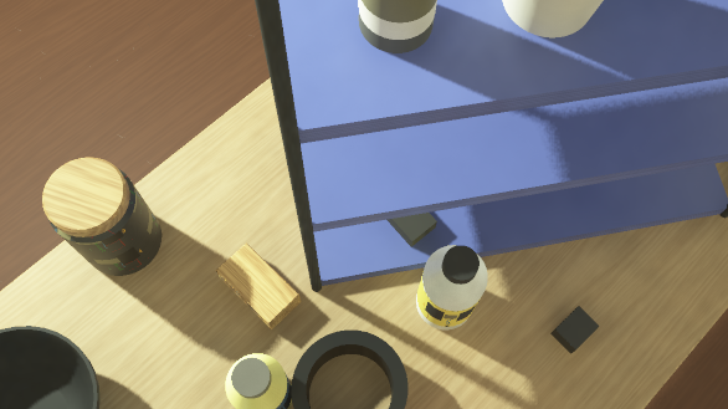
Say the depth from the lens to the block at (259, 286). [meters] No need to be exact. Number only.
0.74
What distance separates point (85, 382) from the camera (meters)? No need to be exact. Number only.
0.72
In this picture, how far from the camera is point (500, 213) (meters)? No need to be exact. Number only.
0.78
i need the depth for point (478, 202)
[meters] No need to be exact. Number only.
0.63
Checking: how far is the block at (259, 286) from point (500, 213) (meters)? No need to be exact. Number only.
0.25
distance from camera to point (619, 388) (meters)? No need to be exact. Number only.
0.74
